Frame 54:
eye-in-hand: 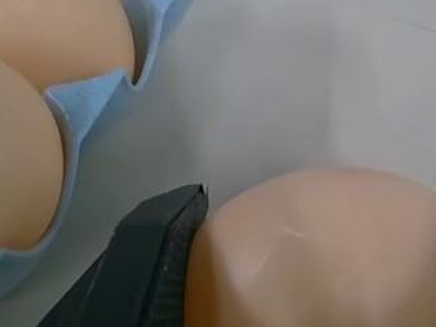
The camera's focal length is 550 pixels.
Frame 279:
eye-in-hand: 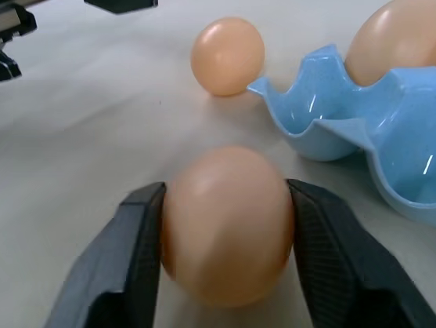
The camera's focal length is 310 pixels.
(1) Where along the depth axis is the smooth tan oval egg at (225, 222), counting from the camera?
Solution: 80 millimetres
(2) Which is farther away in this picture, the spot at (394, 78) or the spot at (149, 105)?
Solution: the spot at (149, 105)
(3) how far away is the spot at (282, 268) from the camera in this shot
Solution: 86 millimetres
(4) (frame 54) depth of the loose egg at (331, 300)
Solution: 71 millimetres
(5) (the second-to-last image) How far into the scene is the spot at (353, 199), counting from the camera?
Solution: 82 millimetres
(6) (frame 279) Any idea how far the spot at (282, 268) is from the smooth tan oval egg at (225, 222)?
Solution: 22 millimetres
